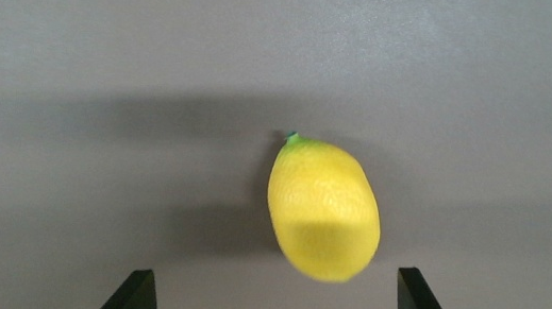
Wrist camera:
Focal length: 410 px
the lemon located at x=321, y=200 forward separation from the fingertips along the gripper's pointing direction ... 5 centimeters
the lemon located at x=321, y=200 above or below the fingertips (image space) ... Above
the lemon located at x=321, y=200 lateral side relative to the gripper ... Right
